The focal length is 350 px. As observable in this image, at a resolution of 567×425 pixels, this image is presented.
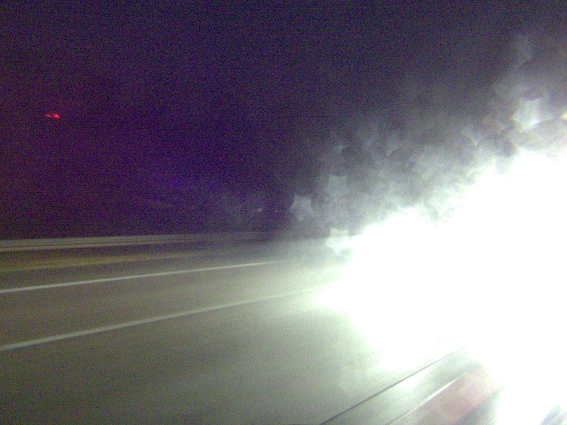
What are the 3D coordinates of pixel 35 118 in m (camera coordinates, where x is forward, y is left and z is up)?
(15.69, 10.75, 3.92)

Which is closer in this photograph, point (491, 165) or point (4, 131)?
point (4, 131)

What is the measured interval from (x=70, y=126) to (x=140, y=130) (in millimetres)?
4164

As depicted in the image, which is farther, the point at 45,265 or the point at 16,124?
the point at 16,124

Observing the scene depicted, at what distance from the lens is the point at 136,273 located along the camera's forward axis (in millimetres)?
8993

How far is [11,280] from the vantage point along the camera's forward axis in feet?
26.3

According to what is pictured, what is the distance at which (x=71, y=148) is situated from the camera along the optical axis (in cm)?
1853

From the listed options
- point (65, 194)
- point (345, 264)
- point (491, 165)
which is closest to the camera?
point (345, 264)

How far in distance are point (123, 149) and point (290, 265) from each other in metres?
12.6

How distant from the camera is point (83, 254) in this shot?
465 inches

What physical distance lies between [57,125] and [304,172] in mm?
15456

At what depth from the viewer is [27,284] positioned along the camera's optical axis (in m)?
7.50

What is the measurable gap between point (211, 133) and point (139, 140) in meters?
4.84

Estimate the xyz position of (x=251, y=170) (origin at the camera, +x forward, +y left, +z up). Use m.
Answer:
(22.29, 2.01, 2.55)

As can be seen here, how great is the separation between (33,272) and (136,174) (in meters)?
10.9

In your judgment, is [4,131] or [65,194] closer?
[4,131]

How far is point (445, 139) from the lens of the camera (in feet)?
133

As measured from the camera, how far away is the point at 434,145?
159 ft

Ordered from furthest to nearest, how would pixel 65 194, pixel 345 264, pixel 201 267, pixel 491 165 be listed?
1. pixel 491 165
2. pixel 65 194
3. pixel 345 264
4. pixel 201 267

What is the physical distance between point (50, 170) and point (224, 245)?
28.6 feet

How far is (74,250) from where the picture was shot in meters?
13.0

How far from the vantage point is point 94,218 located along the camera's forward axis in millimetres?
18601

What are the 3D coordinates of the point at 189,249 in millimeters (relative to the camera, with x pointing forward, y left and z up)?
(13709, 3631, -1373)
